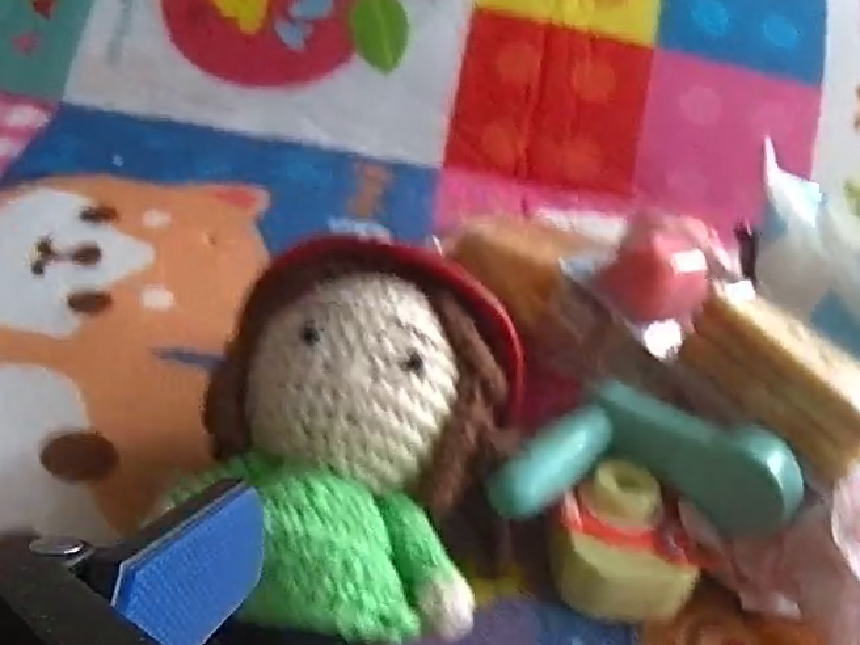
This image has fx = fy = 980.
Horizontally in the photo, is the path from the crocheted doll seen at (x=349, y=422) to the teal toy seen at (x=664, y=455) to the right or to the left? right
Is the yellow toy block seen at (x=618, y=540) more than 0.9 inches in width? yes
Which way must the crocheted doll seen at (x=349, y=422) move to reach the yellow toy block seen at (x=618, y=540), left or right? right
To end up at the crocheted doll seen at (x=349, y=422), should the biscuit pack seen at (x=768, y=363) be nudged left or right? left
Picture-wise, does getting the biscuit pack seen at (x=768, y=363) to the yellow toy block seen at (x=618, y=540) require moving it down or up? down
